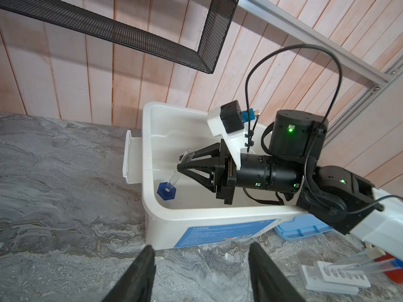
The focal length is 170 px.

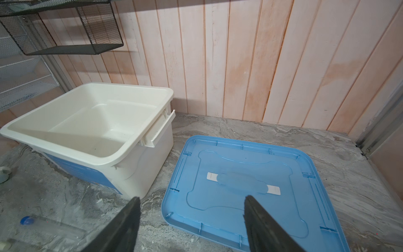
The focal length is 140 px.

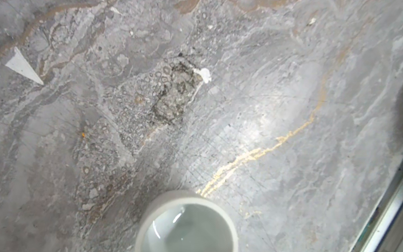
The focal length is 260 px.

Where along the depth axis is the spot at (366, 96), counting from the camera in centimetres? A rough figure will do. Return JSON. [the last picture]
{"value_cm": 18}
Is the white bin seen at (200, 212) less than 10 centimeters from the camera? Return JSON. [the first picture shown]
{"value": false}
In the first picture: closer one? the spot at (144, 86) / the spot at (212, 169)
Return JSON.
{"value": "spot at (212, 169)"}
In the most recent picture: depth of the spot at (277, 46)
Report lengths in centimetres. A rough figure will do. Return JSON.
{"value_cm": 16}
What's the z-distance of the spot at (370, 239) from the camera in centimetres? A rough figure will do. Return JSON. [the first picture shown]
{"value_cm": 23}
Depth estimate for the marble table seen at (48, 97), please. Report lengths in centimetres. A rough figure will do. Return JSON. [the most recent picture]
{"value_cm": 12}
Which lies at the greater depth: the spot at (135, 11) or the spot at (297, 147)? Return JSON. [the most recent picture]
{"value": "spot at (297, 147)"}
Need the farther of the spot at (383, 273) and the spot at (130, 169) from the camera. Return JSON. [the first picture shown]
{"value": "spot at (383, 273)"}
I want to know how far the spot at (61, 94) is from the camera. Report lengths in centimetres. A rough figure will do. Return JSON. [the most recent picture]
{"value_cm": 13}
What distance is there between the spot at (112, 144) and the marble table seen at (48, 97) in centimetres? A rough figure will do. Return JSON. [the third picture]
{"value_cm": 4}
